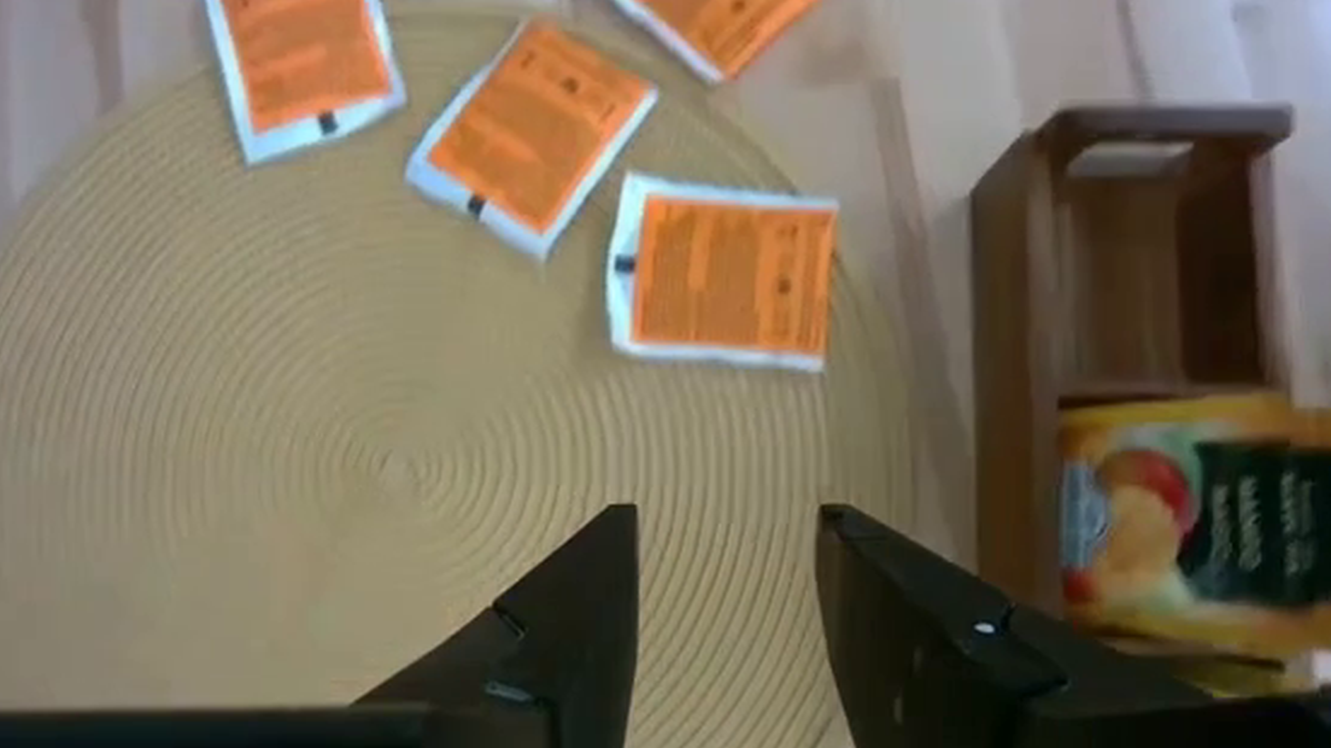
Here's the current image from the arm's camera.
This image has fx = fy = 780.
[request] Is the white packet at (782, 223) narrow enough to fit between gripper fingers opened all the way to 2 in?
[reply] no
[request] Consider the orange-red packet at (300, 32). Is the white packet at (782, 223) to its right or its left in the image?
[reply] right
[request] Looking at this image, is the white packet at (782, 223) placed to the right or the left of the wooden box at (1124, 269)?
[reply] left
